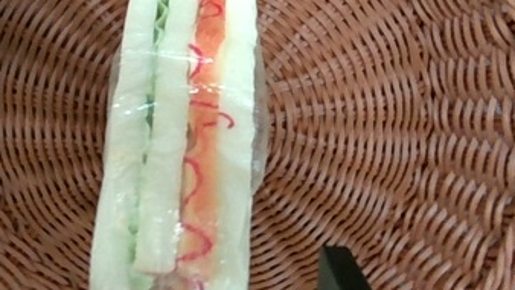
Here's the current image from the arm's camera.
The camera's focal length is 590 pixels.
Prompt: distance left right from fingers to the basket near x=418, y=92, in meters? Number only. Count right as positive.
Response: 0.118

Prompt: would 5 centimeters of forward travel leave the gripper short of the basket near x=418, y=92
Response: Yes

